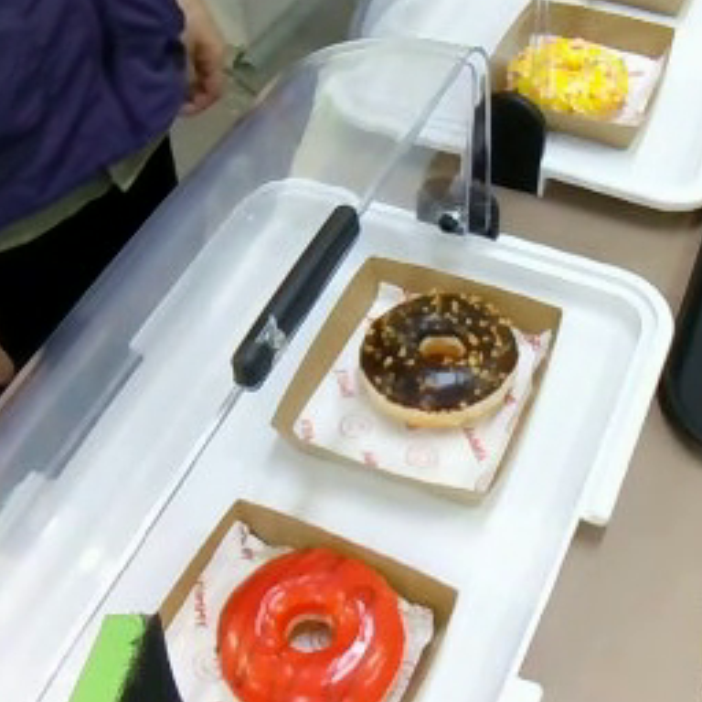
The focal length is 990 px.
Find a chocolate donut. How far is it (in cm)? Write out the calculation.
Location: (440, 355)
Opposite edges: (360, 359), (516, 359)
Size in the image = 516 - 360 = 156 px
Actual size ~ 9.1 cm
Distance = focal length * actual size / size in the image = 990 * 9.1 / 156 = 57.8 cm
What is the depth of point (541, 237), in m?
0.679
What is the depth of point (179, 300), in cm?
62.0
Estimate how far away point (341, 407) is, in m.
0.581
